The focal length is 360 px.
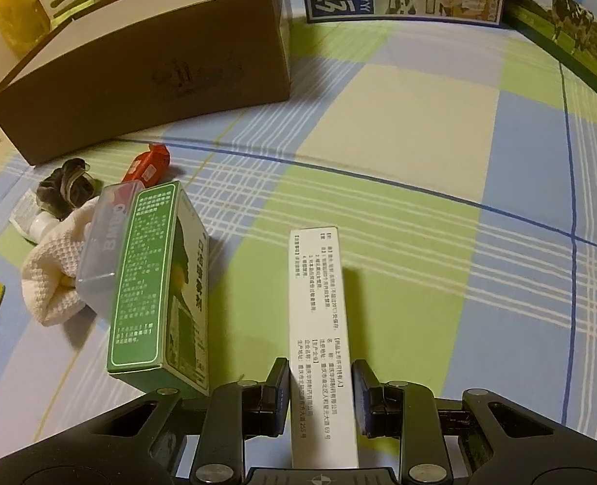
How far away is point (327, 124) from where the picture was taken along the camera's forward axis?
297 mm

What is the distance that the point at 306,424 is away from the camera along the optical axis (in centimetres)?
11.1

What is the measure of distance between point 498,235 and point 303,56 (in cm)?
29.6

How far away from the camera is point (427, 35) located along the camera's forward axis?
1.260ft

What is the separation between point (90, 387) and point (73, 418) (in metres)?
0.025

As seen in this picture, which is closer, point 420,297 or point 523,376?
point 523,376

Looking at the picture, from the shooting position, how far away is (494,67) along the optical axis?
0.328 m

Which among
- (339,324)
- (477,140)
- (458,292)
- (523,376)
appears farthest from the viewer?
(477,140)

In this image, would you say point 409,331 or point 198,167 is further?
point 198,167

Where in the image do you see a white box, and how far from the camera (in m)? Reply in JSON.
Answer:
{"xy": [320, 334], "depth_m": 0.133}

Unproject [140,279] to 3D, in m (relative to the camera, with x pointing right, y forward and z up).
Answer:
(-0.077, 0.165, -0.017)

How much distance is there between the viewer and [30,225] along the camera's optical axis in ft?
0.857

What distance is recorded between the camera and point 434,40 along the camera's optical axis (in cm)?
37.3

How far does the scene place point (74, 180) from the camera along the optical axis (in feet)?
0.882

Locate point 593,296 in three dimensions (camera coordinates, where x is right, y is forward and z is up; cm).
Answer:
(18.8, 17.3, -2.9)

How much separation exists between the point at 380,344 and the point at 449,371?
40mm

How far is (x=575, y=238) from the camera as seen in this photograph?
20.0cm

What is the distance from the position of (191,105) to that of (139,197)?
162mm
